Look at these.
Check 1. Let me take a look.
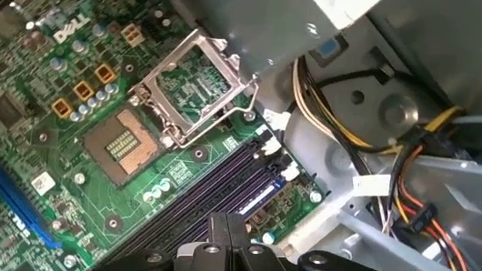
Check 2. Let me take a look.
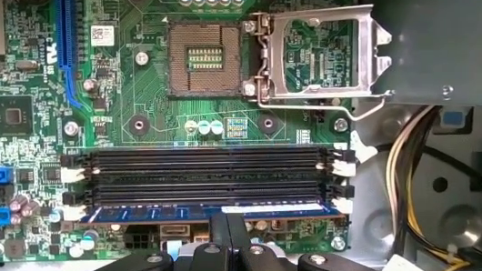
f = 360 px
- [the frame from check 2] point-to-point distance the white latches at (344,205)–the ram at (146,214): 109mm.
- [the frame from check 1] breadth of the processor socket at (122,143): 39mm.
